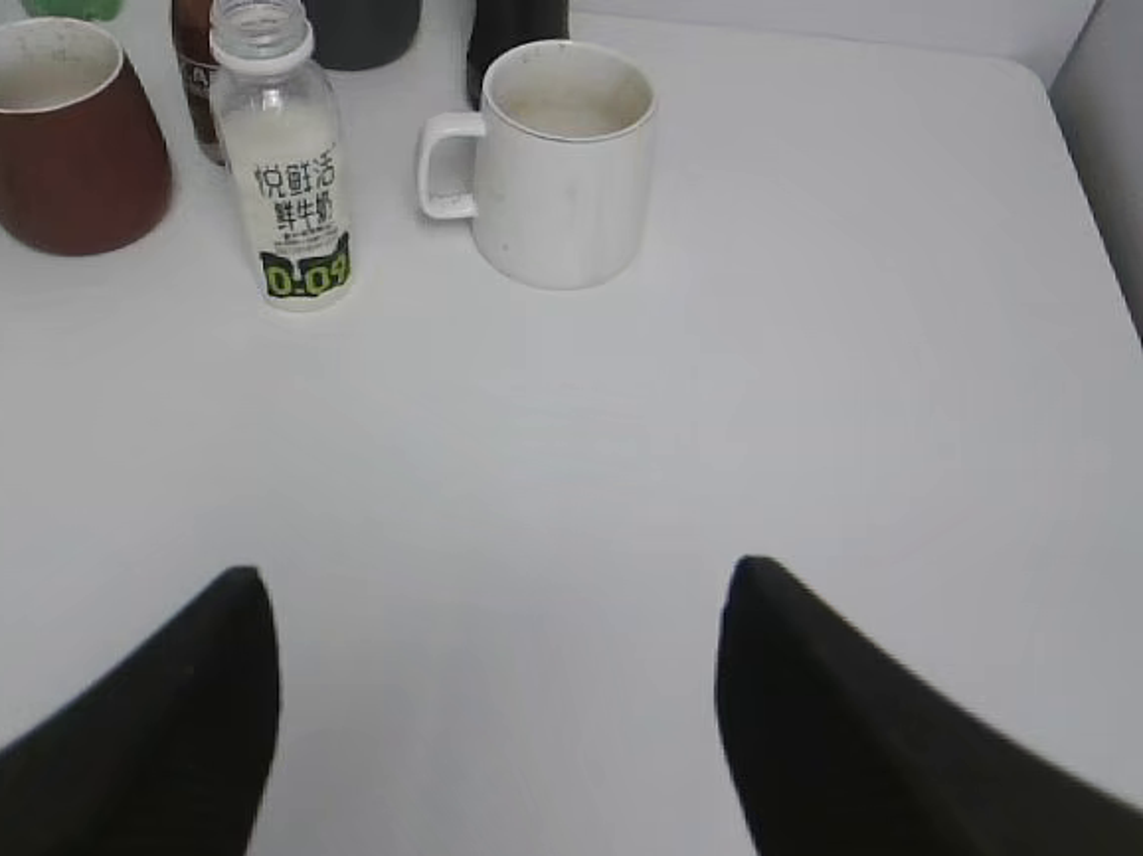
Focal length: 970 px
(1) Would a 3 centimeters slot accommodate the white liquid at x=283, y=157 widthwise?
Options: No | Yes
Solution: No
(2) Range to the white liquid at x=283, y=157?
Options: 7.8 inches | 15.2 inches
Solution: 15.2 inches
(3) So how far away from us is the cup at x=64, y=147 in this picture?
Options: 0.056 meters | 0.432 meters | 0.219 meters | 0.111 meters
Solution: 0.432 meters
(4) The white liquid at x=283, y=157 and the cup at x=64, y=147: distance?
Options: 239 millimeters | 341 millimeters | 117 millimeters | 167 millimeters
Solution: 117 millimeters
